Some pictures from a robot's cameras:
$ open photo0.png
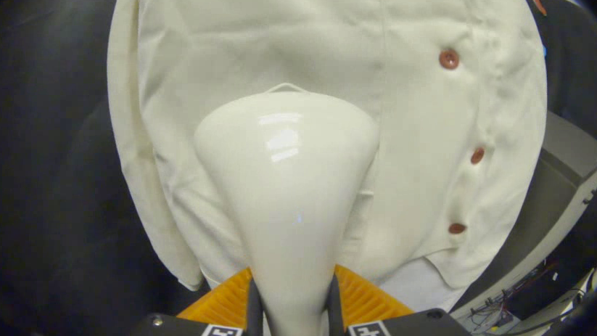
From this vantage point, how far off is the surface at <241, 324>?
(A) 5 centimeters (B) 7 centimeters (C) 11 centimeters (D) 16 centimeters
(B)
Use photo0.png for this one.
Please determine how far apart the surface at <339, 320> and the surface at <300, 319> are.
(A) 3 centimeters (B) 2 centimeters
(A)
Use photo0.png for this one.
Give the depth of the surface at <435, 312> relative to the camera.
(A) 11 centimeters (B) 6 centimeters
(B)
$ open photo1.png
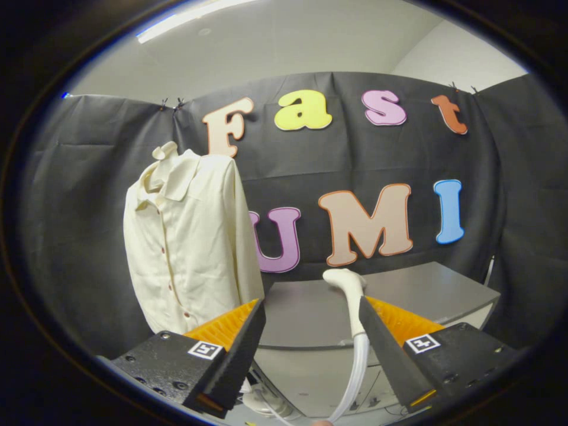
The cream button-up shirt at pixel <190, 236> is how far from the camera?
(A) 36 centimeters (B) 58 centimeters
(A)
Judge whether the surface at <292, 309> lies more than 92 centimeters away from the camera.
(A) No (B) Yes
(A)
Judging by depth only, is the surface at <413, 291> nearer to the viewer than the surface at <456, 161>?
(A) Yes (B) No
(A)
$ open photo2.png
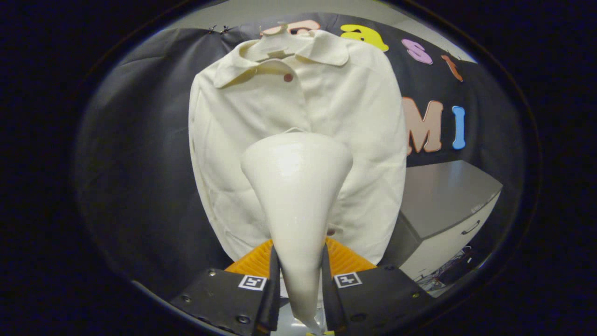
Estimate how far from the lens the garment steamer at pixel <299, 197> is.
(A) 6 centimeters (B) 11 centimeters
(B)
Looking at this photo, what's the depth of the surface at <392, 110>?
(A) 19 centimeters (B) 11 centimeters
(A)
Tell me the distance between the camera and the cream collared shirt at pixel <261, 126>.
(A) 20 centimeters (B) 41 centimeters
(A)
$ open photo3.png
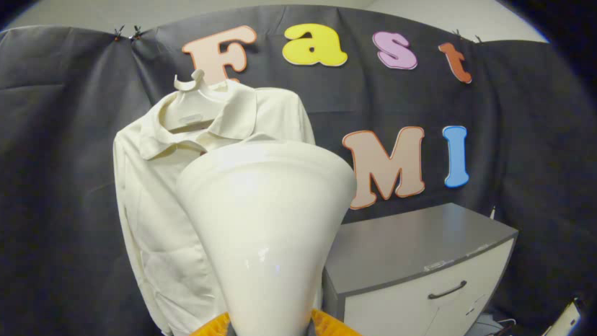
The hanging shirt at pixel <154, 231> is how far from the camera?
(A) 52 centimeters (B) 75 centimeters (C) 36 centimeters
(C)
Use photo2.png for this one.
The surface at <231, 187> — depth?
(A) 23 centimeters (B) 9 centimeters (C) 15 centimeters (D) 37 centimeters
(A)
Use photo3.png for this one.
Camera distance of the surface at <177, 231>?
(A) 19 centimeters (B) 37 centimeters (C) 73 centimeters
(B)
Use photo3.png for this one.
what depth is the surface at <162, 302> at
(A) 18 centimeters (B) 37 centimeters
(B)
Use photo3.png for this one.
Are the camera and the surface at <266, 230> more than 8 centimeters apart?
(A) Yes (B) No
(A)
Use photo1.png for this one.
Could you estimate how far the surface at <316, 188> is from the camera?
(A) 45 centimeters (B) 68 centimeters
(B)
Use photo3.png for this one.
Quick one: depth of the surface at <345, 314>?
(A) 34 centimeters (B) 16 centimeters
(A)
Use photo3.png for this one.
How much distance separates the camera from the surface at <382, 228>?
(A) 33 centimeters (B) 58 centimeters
(B)
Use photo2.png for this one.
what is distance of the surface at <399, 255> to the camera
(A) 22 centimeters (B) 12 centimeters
(A)
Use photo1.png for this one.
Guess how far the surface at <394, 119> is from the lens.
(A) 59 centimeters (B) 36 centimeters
(A)
